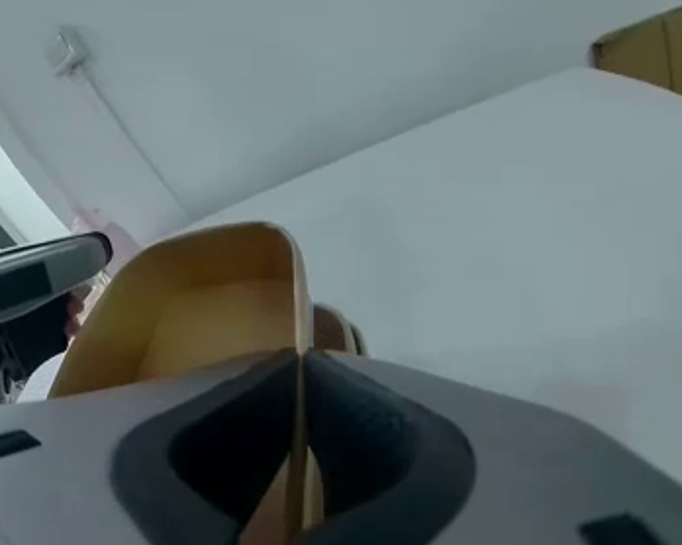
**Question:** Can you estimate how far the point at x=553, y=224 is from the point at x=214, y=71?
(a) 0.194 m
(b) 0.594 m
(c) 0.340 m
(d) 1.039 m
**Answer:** b

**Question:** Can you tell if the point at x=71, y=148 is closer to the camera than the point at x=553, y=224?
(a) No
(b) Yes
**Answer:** a

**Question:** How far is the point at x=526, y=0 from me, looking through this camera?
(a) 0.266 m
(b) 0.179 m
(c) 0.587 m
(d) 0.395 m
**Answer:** d

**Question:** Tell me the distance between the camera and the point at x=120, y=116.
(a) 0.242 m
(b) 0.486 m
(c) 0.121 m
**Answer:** b

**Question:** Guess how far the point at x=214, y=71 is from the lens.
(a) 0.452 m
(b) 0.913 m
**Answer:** a

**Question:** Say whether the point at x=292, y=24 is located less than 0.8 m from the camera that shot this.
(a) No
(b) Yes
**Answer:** b

